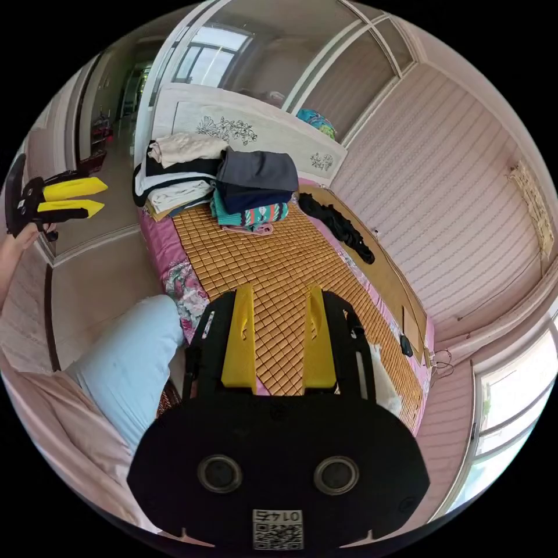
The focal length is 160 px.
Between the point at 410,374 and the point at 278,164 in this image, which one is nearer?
the point at 278,164

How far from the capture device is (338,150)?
118.4 cm

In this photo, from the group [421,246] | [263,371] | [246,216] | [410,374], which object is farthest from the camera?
[421,246]

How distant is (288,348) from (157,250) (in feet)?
1.654

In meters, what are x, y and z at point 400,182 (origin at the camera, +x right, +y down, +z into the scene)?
(1.102, -0.948, 1.069)

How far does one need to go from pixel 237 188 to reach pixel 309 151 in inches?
41.55

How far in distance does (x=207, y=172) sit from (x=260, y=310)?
0.481 m

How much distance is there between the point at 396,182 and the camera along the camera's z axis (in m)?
1.101

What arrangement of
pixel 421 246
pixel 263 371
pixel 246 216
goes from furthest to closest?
pixel 421 246 > pixel 246 216 > pixel 263 371

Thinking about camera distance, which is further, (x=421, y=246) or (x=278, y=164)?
(x=421, y=246)

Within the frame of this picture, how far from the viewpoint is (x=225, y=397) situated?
4.8 centimetres

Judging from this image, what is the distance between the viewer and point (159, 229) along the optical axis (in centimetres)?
43.9

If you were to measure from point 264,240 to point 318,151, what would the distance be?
113.3cm

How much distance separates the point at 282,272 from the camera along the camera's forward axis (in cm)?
59.7

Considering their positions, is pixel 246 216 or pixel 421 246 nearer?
pixel 246 216

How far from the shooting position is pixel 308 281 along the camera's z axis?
25.47 inches

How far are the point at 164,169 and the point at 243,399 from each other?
0.603 metres

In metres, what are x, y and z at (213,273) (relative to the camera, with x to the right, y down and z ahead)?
(-0.200, -0.036, 0.456)

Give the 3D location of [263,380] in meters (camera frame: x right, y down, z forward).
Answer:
(-0.046, 0.242, 0.375)

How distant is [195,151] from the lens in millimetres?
363

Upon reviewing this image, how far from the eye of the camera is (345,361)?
6.5 centimetres

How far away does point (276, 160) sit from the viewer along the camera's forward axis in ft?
1.564

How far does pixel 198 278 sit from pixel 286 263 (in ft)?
1.097
